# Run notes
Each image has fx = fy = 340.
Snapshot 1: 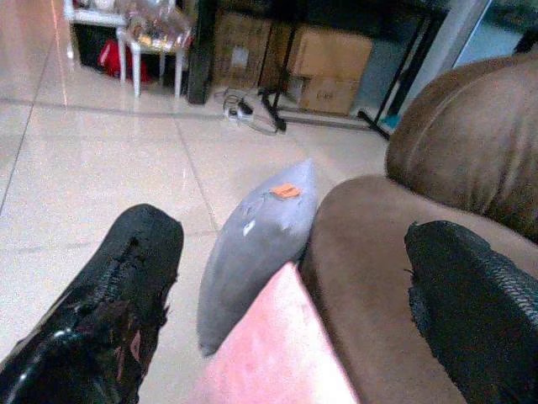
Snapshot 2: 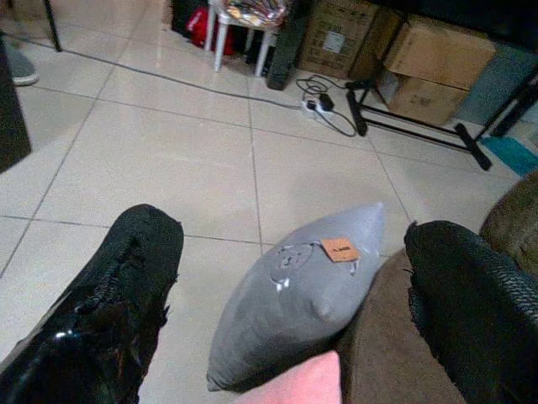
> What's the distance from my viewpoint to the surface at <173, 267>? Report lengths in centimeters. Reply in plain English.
Maybe 9.2 cm.
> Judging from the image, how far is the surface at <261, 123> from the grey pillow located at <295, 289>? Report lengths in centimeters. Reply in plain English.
Estimated: 99.7 cm.
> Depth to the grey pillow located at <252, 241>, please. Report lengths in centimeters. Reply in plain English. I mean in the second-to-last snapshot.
Roughly 57.0 cm from the viewpoint.
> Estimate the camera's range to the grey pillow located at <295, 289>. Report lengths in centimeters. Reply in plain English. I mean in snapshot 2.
It's 44.5 cm away.
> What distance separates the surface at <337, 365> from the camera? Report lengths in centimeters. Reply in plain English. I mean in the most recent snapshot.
Depth: 40.6 cm.
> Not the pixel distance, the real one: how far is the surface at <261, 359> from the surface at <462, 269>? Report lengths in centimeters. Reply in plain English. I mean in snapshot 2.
I get 51.7 cm.
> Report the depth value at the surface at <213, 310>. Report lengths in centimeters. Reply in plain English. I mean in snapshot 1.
Around 67.7 cm.
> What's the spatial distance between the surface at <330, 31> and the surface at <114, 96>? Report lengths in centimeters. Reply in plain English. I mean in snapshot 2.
108.2 cm
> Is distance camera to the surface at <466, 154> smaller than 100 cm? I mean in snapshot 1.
yes
